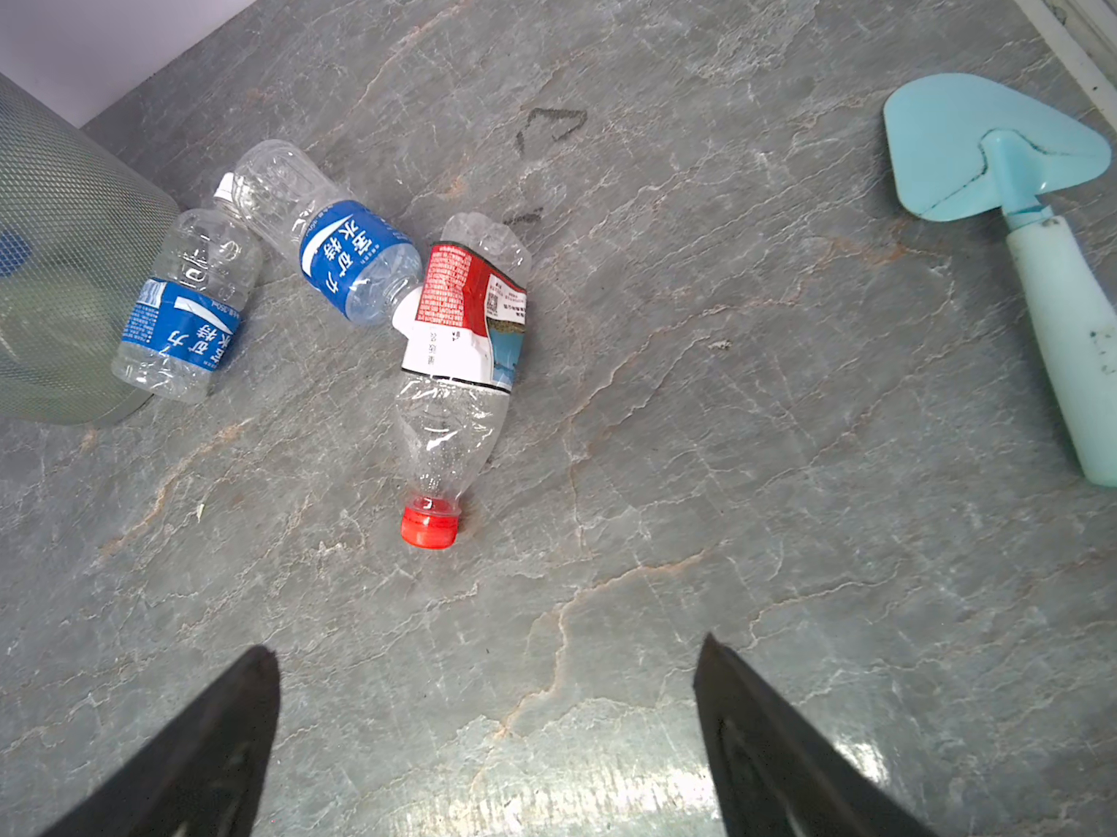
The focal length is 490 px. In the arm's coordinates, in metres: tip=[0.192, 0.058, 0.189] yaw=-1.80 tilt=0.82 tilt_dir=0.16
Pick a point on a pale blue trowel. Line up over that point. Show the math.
Pale blue trowel: at (983, 148)
Where the gripper would land: (610, 588)
Error right in the picture ≈ 0.177 m
Error up in the picture ≈ 0.177 m
Picture right, in the arm's axes = (cos(yaw), sin(yaw)) = (cos(-1.80), sin(-1.80)) = (-0.227, -0.974)
Picture up, in the arm's axes = (-sin(yaw), cos(yaw)) = (0.974, -0.227)
Move = error right · picture right + error up · picture up = 0.177 · (-0.227, -0.974) + 0.177 · (0.974, -0.227) = (0.132, -0.213) m
Goal = tip + move = (0.192, 0.058) + (0.132, -0.213) = (0.324, -0.155) m
Length of the move = √(0.132² + (-0.213)²) = 0.251 m
Lined up before the move (within 0.02 m)? 0.251 ≥ 0.02, so no
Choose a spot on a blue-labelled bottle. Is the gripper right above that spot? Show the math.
Blue-labelled bottle: at (359, 261)
Where the gripper would land: (610, 588)
Error right in the picture ≈ -0.127 m
Error up in the picture ≈ 0.174 m
Picture right, in the arm's axes = (cos(yaw), sin(yaw)) = (cos(-1.80), sin(-1.80)) = (-0.227, -0.974)
Picture up, in the arm's axes = (-sin(yaw), cos(yaw)) = (0.974, -0.227)
Move = error right · picture right + error up · picture up = -0.127 · (-0.227, -0.974) + 0.174 · (0.974, -0.227) = (0.198, 0.084) m
Goal = tip + move = (0.192, 0.058) + (0.198, 0.084) = (0.390, 0.142) m
Length of the move = √(0.198² + 0.084²) = 0.215 m
Lined up (within 0.02 m)? 0.215 ≥ 0.02, so no
